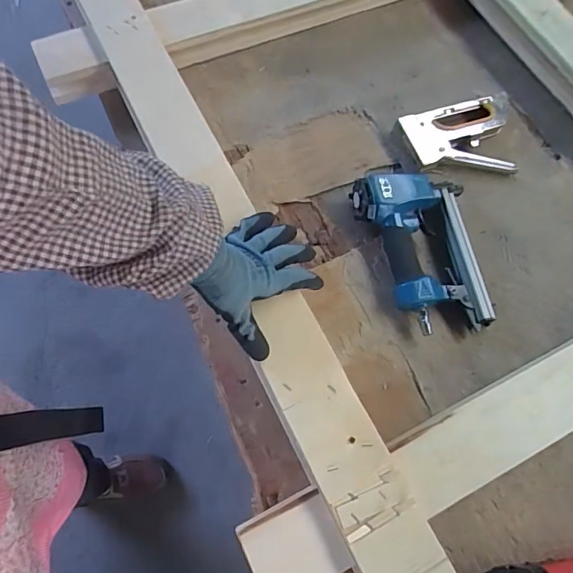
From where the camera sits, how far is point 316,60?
690mm

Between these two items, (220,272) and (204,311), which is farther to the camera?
(204,311)

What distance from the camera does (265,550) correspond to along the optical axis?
0.400 metres

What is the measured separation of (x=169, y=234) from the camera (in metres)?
0.318

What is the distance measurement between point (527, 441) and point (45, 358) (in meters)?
1.048

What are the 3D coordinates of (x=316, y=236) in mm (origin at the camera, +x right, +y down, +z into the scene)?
(38, -63, 577)

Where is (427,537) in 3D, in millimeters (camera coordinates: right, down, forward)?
(122, 217, 392)

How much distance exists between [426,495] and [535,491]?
0.461 feet

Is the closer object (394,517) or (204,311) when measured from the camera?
(394,517)

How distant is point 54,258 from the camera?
10.43 inches

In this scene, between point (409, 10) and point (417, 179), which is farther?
point (409, 10)

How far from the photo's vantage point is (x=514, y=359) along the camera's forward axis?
1.720ft

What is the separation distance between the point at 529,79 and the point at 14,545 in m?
0.880

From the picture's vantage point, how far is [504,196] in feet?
2.003

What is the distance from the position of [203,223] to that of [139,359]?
2.833ft

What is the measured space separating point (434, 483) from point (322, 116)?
487mm

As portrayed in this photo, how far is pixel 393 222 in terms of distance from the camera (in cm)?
54.5

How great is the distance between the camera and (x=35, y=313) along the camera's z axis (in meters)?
1.107

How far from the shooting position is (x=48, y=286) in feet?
3.645

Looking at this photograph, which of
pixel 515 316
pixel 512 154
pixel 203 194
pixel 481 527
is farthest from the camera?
pixel 512 154

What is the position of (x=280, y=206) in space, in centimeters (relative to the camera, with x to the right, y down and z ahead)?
(-0.7, -10.4, 58.8)

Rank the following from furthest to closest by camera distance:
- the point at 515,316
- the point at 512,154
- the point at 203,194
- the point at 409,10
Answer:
the point at 409,10, the point at 512,154, the point at 515,316, the point at 203,194

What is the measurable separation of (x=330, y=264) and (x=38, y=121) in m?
0.381
